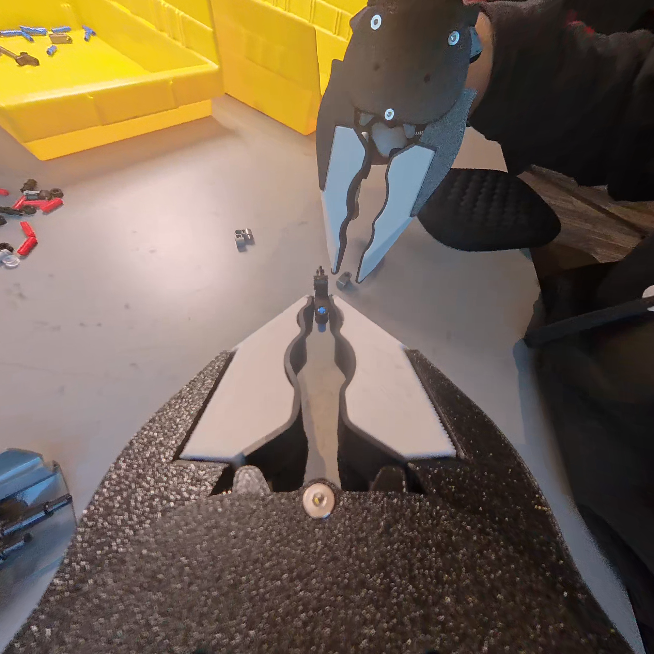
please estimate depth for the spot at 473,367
It's 222 millimeters away.

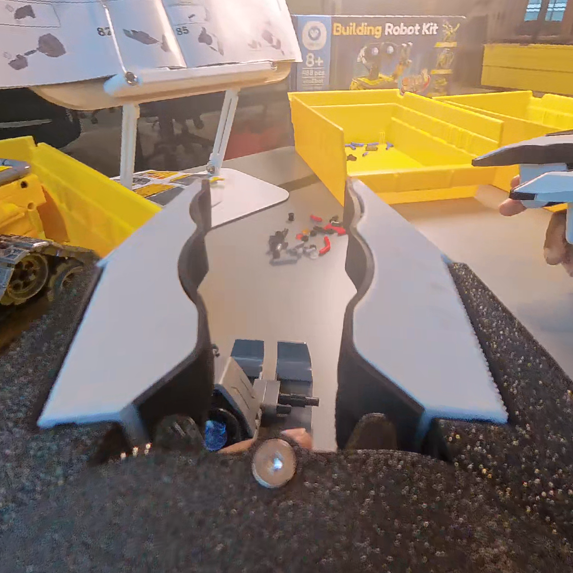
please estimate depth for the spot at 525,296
It's 335 millimeters away.

